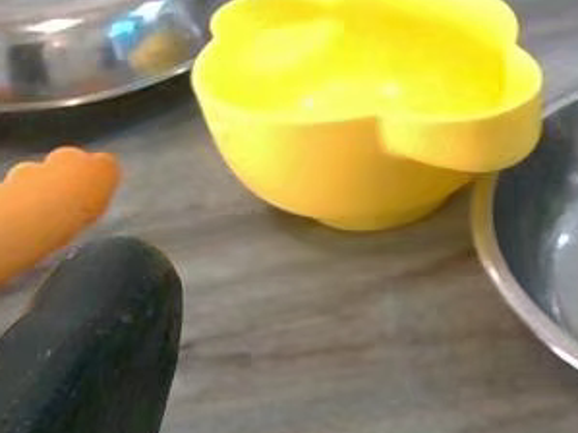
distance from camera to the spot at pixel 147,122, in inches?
Close to 14.4 in.

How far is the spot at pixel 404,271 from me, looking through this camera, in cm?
23.9 cm, roughly.

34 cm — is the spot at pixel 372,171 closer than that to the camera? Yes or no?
yes

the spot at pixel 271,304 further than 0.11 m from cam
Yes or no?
yes

